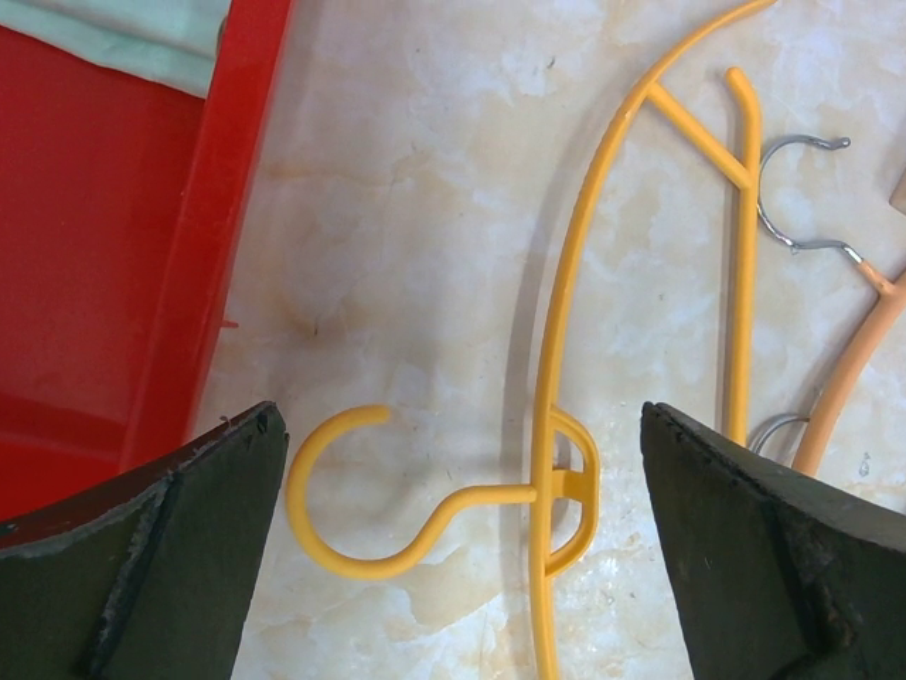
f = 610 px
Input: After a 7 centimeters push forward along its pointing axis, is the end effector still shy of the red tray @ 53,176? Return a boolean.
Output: True
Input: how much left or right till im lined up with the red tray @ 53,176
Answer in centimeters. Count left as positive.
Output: 14.3
